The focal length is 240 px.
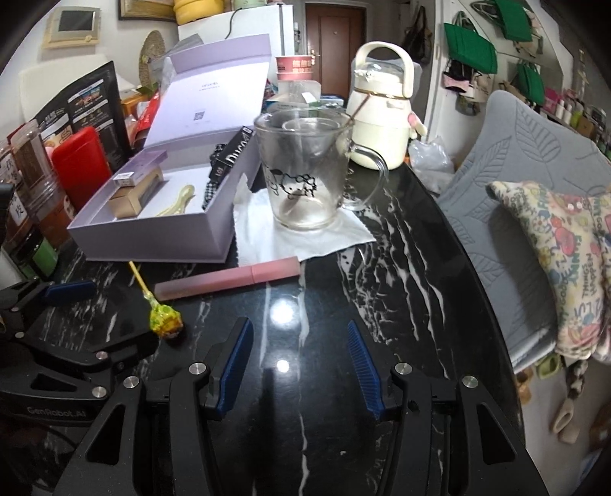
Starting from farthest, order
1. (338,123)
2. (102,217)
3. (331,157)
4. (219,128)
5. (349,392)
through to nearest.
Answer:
1. (219,128)
2. (102,217)
3. (338,123)
4. (331,157)
5. (349,392)

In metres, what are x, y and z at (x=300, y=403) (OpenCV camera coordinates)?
(0.000, 0.093, 0.132)

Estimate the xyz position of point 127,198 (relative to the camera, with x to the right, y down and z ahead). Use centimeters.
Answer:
(-23.0, -8.3, 24.3)

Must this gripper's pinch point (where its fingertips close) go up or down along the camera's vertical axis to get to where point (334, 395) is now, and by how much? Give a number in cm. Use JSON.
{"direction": "down", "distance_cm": 5.2}

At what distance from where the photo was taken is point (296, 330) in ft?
0.550

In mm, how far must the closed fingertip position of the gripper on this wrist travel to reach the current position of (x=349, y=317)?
58

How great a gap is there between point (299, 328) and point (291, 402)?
0.183 ft

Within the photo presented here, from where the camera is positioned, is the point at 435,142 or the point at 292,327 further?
the point at 435,142

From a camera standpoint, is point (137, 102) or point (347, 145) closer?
point (347, 145)

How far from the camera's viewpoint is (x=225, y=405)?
6.7 centimetres

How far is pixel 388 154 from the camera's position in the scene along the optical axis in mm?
292

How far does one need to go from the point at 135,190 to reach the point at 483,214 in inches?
22.18

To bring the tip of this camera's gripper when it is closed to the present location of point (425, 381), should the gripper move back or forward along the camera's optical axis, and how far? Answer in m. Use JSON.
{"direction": "back", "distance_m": 0.062}

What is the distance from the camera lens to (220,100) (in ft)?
1.057

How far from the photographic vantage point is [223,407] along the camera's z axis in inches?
2.54

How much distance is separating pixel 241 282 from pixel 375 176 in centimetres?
24.6

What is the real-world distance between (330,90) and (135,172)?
3843 millimetres

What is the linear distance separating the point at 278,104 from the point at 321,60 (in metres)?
3.522

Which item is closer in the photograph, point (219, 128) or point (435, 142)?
point (219, 128)

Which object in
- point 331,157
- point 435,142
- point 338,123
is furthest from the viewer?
point 435,142

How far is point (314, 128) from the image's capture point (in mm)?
208

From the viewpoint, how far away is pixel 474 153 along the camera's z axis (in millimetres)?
348

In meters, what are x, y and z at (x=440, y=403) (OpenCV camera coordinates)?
(0.050, 0.051, 0.061)

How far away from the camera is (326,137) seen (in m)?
0.153

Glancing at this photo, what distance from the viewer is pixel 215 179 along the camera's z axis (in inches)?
8.57

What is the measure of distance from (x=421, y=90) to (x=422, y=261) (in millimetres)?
2084

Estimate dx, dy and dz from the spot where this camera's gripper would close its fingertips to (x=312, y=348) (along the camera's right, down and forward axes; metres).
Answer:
(0.007, 0.026, 0.028)
